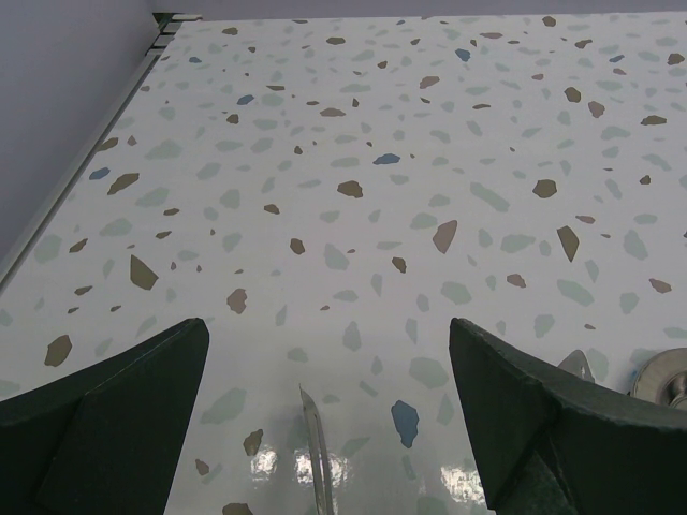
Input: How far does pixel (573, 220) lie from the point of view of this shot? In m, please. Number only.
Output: 0.262
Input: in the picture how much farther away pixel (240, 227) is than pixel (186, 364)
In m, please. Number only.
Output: 0.148
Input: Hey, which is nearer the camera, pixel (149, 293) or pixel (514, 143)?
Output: pixel (149, 293)
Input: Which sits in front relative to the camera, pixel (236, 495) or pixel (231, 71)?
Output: pixel (236, 495)
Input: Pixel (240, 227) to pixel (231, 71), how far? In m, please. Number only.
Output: 0.194
